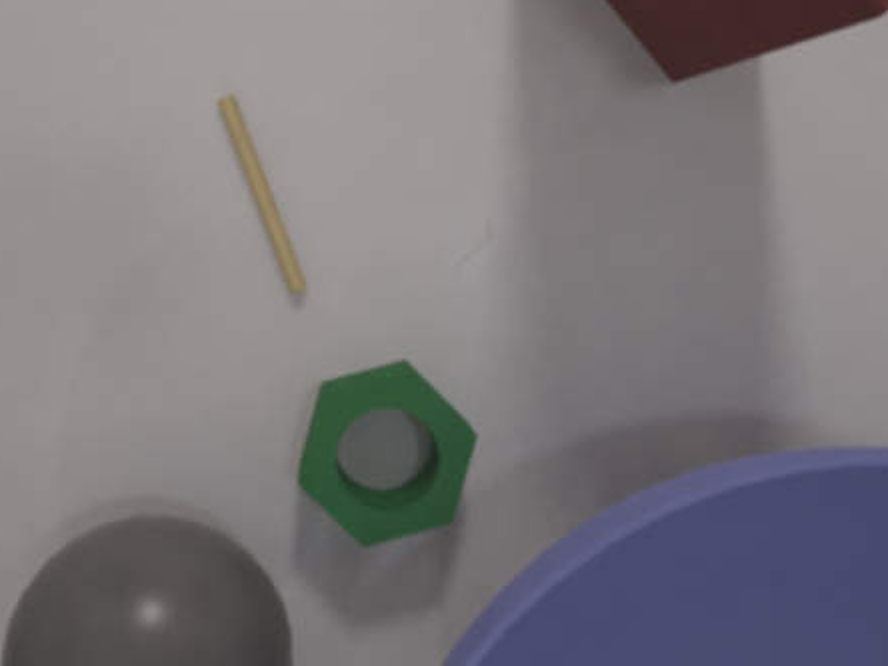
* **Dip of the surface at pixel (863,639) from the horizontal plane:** 1°
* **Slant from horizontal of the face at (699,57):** 90°
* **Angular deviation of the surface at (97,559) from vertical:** 25°
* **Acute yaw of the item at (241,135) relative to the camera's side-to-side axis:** 70°
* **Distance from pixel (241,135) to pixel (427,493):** 4 inches
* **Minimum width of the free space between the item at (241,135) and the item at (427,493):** 1 inch
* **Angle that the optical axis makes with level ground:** 81°
